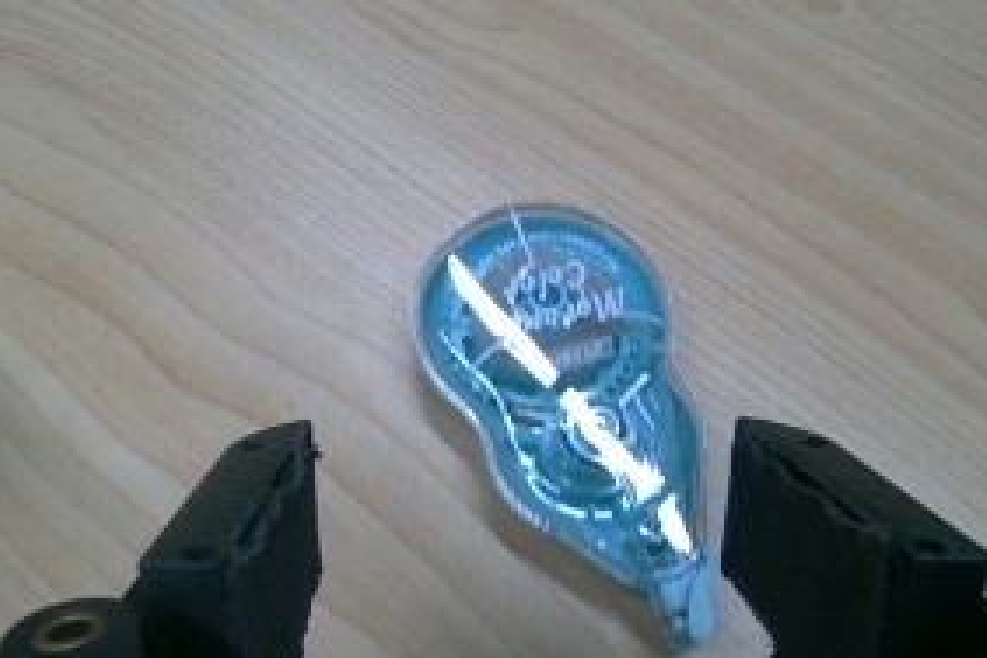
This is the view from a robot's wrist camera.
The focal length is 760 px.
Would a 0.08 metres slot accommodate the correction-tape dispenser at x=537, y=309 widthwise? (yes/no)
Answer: Yes
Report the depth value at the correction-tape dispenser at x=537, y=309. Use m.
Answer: 0.145 metres from the camera.
